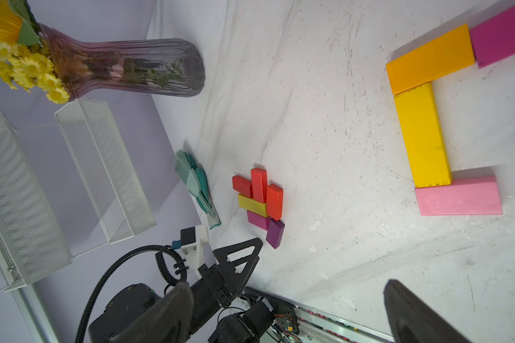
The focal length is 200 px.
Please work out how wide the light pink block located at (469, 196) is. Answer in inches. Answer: About 1.2 inches.
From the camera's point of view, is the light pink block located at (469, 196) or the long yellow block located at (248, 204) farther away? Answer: The long yellow block.
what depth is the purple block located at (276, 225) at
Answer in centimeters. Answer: About 38.9 centimeters.
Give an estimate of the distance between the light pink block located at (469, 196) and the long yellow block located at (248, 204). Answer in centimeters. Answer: About 35.4 centimeters.
